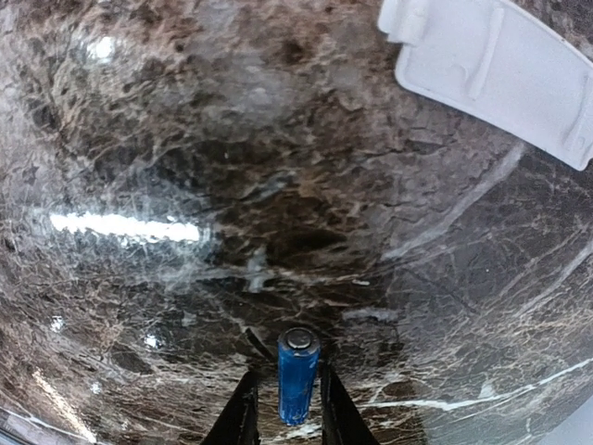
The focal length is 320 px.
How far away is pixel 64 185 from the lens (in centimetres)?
6.1

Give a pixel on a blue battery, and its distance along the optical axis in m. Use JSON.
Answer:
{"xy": [296, 375], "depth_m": 0.077}

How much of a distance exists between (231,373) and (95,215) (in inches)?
2.48

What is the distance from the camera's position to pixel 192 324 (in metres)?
0.081

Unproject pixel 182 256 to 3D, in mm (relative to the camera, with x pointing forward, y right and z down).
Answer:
(70, -24, 8)

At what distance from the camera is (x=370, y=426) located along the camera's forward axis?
0.377 ft

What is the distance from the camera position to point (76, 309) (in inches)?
3.21

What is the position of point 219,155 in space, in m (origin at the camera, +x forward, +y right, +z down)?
(0.058, -0.013, -0.013)

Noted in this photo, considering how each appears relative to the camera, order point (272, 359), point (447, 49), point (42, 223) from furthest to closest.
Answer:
point (272, 359) → point (42, 223) → point (447, 49)

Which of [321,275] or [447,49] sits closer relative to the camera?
[447,49]

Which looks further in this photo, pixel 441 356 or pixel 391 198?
pixel 441 356

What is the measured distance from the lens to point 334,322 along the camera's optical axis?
0.080m

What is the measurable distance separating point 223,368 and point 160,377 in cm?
2.7

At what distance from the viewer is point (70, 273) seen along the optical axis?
0.243 feet

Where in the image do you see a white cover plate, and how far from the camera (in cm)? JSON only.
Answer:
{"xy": [501, 69], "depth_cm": 4.6}

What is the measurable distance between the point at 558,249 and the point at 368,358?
66mm

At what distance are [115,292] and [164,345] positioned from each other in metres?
0.023

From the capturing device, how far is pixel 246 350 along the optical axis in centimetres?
8.6

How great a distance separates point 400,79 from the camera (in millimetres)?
49
